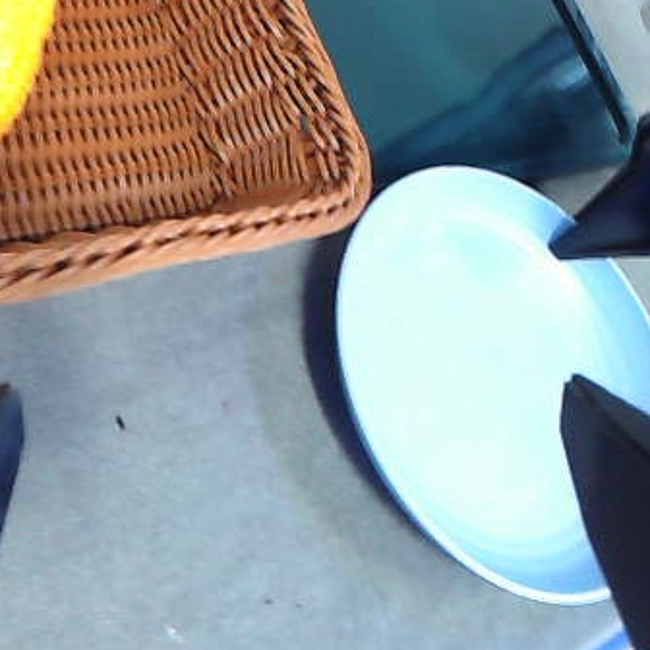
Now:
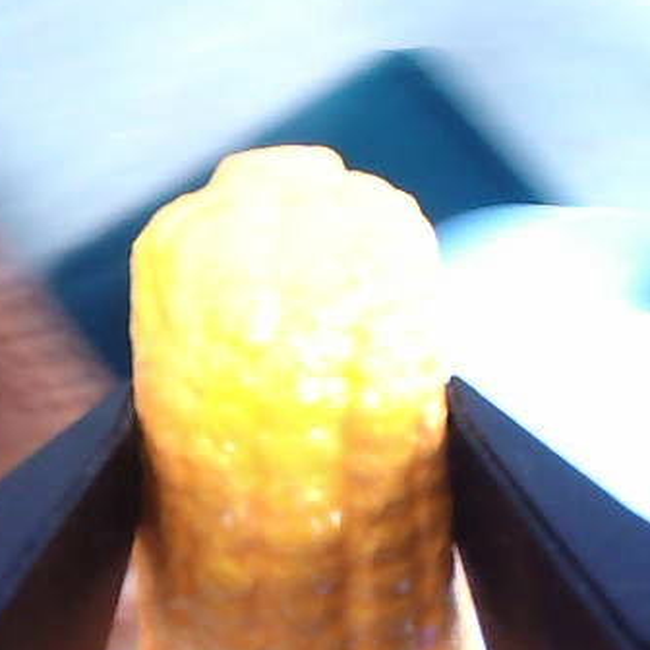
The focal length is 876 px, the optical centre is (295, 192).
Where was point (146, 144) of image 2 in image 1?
out of view
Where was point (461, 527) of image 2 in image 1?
on the gripper
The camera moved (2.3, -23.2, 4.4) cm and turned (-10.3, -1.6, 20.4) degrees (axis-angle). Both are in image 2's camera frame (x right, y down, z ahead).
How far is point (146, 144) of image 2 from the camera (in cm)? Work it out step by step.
Match in image 1: out of view, so can't triangulate
Depth ≈ 44.4 cm
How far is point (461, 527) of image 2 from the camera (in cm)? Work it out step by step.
Match in image 1: it moves with the camera, so can't triangulate
Depth ≈ 10.9 cm
